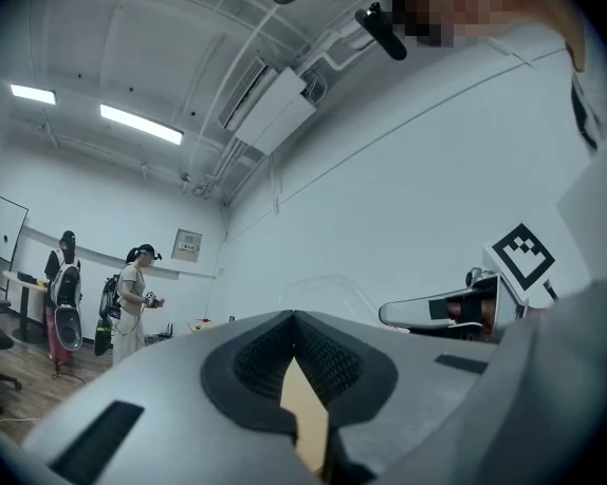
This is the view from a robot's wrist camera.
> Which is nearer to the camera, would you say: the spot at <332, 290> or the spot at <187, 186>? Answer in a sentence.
The spot at <332, 290> is nearer.
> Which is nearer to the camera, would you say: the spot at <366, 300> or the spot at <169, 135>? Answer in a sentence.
The spot at <366, 300> is nearer.
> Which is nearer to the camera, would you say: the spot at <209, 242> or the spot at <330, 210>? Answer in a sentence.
The spot at <330, 210> is nearer.
